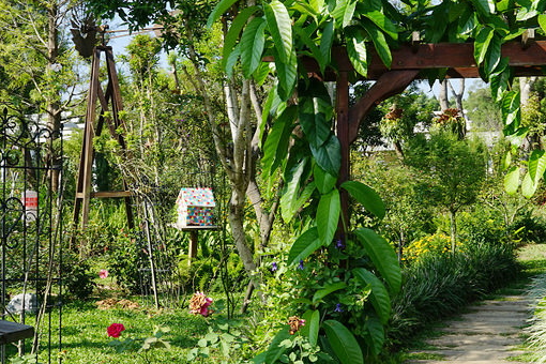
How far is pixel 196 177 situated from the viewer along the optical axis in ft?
26.6

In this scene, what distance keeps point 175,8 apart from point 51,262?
2562 mm

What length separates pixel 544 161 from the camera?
278 cm

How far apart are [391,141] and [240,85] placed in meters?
8.67

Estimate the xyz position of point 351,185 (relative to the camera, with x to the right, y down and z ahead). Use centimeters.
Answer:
(29, 1, 279)

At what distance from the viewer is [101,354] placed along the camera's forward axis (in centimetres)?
552

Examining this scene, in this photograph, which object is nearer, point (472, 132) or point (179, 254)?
point (179, 254)

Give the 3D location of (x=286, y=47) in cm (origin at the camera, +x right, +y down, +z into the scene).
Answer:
(5, -46, 262)

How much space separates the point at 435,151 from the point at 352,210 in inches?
245

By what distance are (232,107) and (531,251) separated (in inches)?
248

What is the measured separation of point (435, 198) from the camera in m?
9.18

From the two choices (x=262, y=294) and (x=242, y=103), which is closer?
(x=262, y=294)

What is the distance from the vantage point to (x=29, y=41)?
1608 centimetres

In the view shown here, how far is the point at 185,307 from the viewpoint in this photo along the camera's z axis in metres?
6.78

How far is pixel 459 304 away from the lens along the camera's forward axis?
761cm

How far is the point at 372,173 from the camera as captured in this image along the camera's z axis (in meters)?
9.09

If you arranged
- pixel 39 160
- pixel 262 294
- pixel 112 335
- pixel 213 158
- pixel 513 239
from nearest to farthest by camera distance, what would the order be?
pixel 112 335, pixel 262 294, pixel 39 160, pixel 213 158, pixel 513 239

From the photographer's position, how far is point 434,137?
369 inches

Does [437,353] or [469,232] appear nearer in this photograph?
[437,353]

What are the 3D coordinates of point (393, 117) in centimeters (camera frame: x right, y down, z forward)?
(173, -93, 1097)

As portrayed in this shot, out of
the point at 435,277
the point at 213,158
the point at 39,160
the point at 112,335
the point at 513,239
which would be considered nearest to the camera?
the point at 112,335

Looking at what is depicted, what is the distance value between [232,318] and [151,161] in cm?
227

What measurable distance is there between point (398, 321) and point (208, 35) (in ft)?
9.47
